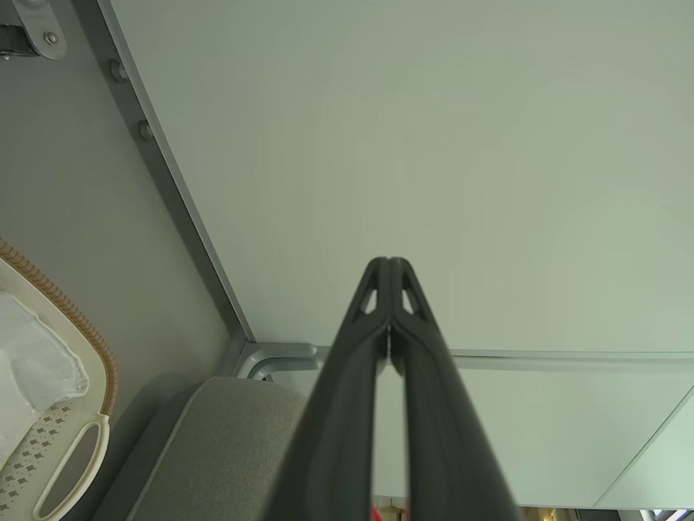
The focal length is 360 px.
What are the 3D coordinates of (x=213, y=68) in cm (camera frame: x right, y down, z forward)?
(-19.7, -28.6, 52.8)

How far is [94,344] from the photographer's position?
421 millimetres

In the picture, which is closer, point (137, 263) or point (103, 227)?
point (103, 227)

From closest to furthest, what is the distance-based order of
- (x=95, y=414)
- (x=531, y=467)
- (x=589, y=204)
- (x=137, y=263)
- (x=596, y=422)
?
1. (x=95, y=414)
2. (x=589, y=204)
3. (x=137, y=263)
4. (x=596, y=422)
5. (x=531, y=467)

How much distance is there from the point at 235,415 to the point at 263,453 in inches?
3.34

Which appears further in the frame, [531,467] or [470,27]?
[531,467]

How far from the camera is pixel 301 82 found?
0.517m

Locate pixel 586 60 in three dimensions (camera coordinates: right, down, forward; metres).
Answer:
(0.312, -0.261, 0.416)

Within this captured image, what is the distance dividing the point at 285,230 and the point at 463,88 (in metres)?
0.406

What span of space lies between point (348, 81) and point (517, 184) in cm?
31.0

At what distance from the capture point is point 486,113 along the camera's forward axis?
48.8cm

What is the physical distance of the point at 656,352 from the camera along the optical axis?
0.726 m

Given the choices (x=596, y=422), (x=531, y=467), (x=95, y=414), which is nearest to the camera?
(x=95, y=414)

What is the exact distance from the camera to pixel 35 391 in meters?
0.422

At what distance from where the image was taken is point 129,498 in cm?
52.8

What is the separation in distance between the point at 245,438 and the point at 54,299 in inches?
13.46

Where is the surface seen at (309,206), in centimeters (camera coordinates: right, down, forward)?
(-6.7, -10.0, 65.6)

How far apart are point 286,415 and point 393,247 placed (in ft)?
1.158

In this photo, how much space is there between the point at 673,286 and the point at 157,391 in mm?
1015

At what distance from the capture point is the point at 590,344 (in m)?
0.747

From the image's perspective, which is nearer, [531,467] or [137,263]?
[137,263]

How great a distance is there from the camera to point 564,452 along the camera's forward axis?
104.3cm

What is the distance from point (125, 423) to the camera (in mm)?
642
